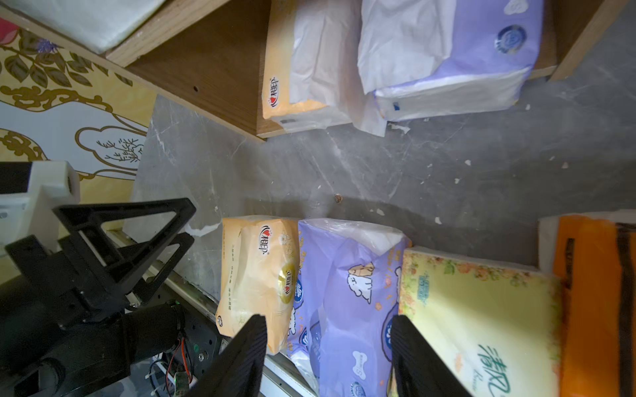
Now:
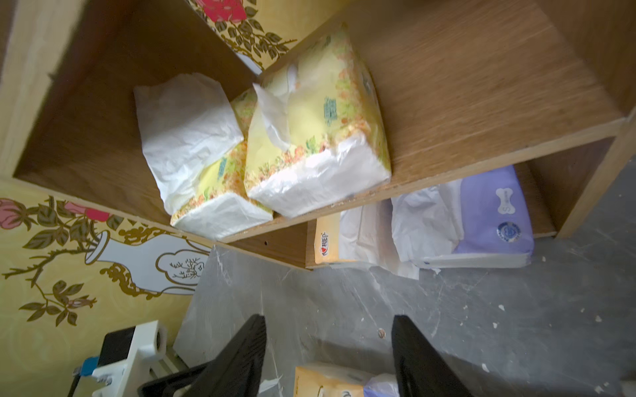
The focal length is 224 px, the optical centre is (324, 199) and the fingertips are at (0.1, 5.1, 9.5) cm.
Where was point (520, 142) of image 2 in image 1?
out of view
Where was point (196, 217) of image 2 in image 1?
out of view
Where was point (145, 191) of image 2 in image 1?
out of view
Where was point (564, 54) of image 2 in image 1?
out of view
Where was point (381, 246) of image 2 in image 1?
[343, 86]
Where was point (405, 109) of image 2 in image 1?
out of view
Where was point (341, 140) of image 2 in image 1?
out of view
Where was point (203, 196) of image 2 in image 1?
out of view
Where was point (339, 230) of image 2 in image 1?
[290, 67]
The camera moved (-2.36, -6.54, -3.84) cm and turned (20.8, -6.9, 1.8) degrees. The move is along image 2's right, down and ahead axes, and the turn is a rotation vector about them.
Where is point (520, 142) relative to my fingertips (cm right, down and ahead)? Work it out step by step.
Match in image 1: out of view, so can't triangulate
Depth ≈ 11.6 cm
Right of the camera ≈ 10.2 cm
Down from the camera ≈ -2.8 cm
From the fingertips = (right, down, depth) - fingertips = (10.2, -2.8, 11.6) - (0.1, 5.1, 9.5) = (10.1, -7.9, 2.1) cm
Between the fingers? no
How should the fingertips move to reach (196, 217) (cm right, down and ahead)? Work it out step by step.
Match in image 1: out of view, so can't triangulate
Depth ≈ 18.8 cm
Right of the camera = (x - centre x) × depth / focal length = (196 - 324) × 18.8 / 224 = -10.7 cm
Down from the camera = (y - centre y) × depth / focal length = (217 - 199) × 18.8 / 224 = 1.5 cm
From the fingertips = (right, down, depth) - fingertips = (-10.7, 1.5, 18.8) - (0.1, 5.1, 9.5) = (-10.8, -3.6, 9.3) cm
Between the fingers? no
